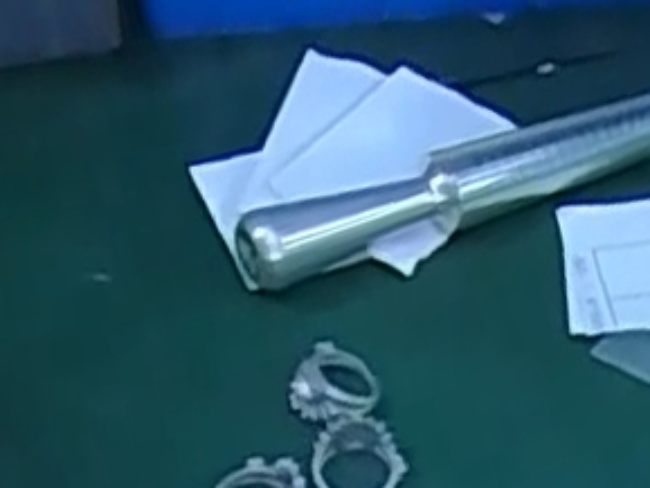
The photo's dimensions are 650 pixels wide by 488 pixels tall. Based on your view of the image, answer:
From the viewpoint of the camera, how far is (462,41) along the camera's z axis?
49.2 centimetres

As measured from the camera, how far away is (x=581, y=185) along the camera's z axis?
42.6 cm

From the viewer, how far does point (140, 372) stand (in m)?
0.38

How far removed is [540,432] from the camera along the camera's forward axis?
1.208 ft

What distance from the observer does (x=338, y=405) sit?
0.36 m

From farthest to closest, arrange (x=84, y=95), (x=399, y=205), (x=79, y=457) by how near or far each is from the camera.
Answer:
(x=84, y=95) > (x=399, y=205) > (x=79, y=457)

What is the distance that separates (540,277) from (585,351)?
3.1 cm

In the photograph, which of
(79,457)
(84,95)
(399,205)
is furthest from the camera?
(84,95)

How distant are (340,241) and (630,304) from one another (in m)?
0.08

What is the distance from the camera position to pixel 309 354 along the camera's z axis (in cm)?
37.3

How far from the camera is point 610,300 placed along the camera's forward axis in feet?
1.29

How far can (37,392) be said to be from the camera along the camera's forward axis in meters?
0.39

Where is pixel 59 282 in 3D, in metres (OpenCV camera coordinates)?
(-0.075, 0.011, 0.415)

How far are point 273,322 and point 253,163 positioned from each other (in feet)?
0.19

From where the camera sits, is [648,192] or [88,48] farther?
[88,48]

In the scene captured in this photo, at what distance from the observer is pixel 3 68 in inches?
19.26

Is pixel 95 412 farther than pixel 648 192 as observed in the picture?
No

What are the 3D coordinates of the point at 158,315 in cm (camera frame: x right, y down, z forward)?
(-4.5, 2.0, 39.7)

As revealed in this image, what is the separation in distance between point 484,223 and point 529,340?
0.04 m

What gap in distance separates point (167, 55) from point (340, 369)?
6.42 inches

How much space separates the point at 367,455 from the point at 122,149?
141 millimetres

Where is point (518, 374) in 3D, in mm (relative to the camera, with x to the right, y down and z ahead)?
(52, 35, 382)
